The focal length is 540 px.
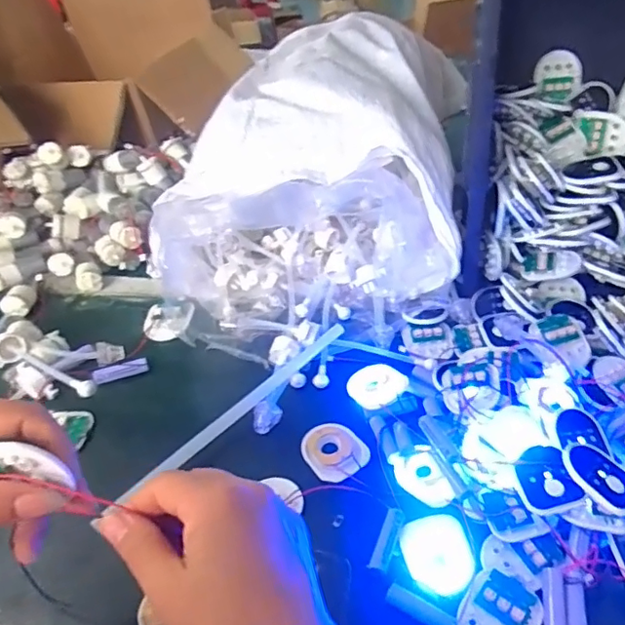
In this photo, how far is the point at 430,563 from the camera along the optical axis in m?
0.392

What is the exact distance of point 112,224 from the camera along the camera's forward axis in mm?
686

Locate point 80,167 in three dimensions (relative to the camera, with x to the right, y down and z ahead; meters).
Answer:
(-0.307, -0.193, 0.790)

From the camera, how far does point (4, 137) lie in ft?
2.425

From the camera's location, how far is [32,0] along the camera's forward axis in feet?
3.645

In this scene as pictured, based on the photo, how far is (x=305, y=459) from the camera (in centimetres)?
45.9

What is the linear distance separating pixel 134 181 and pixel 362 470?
1.758 ft

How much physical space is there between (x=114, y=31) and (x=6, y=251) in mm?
680

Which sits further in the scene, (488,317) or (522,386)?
(488,317)

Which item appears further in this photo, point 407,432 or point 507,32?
point 507,32

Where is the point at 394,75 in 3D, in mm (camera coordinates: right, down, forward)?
(111, -302, 711)

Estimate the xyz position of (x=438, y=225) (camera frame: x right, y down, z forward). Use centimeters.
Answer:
(13.2, -8.7, 55.0)

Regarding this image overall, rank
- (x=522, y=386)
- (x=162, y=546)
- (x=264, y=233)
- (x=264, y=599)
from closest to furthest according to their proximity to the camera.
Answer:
(x=264, y=599), (x=162, y=546), (x=522, y=386), (x=264, y=233)

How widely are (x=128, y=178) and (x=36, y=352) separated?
307mm

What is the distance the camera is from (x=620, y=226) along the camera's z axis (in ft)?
1.747

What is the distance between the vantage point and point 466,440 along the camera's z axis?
0.429 metres

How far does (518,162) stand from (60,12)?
0.998m

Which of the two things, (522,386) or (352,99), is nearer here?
(522,386)

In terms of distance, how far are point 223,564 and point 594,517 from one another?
273 mm

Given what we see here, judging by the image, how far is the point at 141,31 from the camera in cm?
120.5

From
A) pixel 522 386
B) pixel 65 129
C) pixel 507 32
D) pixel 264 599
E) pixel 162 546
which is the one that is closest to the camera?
pixel 264 599

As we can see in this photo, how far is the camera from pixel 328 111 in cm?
61.2

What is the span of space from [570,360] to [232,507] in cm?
37.0
